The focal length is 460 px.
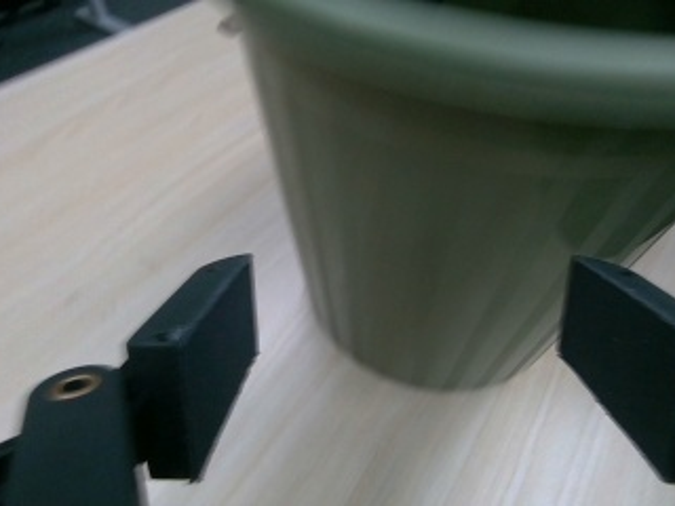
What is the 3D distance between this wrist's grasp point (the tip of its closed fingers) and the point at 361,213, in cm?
4.1

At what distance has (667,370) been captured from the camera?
0.068 metres

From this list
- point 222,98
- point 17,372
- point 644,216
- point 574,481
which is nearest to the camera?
point 644,216

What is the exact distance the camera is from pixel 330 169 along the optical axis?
13.9 cm

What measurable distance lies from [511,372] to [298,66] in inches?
7.45

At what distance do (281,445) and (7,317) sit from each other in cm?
18.1

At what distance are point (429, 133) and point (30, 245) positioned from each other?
30.3cm

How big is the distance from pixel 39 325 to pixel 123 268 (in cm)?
5.5

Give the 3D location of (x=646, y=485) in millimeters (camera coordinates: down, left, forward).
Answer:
(114, -150, 211)

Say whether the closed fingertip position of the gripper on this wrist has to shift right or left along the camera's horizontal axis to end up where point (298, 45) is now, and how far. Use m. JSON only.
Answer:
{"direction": "left", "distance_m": 0.026}

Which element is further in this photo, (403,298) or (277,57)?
(403,298)

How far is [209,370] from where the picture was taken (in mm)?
78

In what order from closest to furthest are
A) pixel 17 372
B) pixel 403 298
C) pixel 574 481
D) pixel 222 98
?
1. pixel 403 298
2. pixel 574 481
3. pixel 17 372
4. pixel 222 98

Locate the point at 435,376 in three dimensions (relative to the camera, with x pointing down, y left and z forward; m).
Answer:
(0.062, -0.049, 0.226)

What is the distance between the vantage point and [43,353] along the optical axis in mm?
264

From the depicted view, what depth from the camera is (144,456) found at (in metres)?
0.072

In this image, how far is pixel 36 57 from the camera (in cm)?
178.8

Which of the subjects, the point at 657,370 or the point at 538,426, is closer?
the point at 657,370

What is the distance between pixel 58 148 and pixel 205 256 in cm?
17.6

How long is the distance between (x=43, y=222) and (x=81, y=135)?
0.098 m

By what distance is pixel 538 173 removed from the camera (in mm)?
111

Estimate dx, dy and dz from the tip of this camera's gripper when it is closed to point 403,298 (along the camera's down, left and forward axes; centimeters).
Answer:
(1.0, -0.8, 6.3)

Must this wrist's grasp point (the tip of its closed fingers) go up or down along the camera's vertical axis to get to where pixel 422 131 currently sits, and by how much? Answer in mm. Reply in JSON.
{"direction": "up", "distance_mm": 37}

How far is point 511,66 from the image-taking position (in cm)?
8.4

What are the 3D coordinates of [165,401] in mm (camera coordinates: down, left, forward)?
(22, 25, 70)

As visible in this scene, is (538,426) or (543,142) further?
(538,426)

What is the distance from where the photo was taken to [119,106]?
41.7 centimetres
